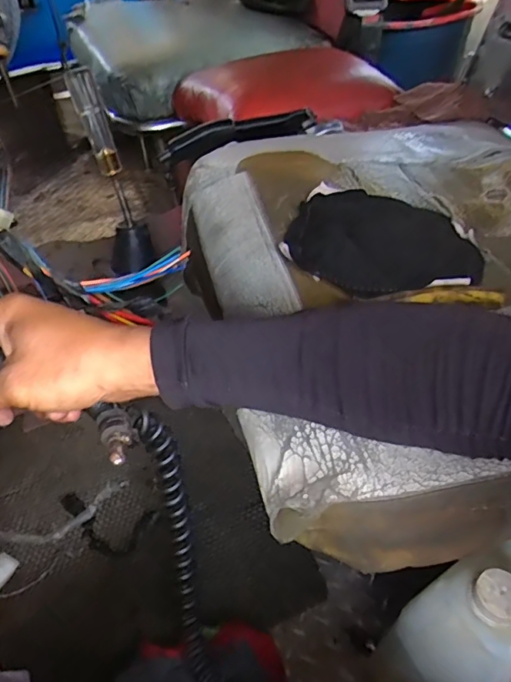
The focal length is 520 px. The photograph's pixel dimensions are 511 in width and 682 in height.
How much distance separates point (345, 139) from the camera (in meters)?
0.678

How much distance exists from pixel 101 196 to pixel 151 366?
1.150m

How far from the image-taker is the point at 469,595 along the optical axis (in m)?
0.347

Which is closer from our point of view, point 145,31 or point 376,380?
point 376,380

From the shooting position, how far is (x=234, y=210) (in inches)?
20.68

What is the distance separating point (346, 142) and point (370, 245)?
0.301 meters

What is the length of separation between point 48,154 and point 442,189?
4.454ft

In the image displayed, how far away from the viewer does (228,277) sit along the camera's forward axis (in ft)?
1.553

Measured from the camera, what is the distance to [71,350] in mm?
312

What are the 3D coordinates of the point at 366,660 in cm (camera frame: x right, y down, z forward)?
(11.3, 32.4, 52.9)

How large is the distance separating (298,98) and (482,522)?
71.0cm

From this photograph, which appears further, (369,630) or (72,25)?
(72,25)

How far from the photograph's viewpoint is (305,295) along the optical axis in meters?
0.430

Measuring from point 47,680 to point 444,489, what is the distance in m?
0.443

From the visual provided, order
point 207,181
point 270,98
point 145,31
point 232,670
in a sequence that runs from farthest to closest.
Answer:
point 145,31 > point 270,98 > point 207,181 > point 232,670

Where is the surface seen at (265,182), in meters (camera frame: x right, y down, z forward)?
(0.010, -0.171, 0.561)

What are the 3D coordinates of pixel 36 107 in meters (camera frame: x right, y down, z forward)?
(-0.624, -0.666, 1.484)

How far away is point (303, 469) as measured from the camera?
33.4 cm

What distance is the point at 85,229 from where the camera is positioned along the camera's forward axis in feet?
4.055

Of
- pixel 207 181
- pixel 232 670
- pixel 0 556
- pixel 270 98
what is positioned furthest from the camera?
pixel 270 98

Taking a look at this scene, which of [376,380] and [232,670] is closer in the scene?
[376,380]

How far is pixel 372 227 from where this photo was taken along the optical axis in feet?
1.469

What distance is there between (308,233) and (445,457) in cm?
22.8
